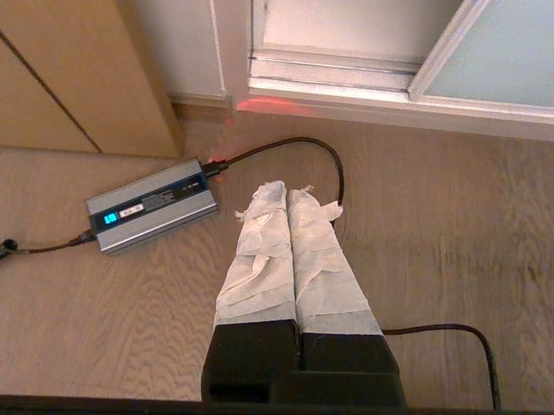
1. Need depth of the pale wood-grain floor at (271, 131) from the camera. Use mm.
roughly 818 mm
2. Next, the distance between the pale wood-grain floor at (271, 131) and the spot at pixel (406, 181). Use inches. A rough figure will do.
roughly 12 in
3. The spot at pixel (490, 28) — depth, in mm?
roughly 605 mm
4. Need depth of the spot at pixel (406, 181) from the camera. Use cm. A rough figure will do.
roughly 81 cm
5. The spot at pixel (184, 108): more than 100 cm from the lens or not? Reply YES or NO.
NO
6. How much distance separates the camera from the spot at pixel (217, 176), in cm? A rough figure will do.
roughly 78 cm
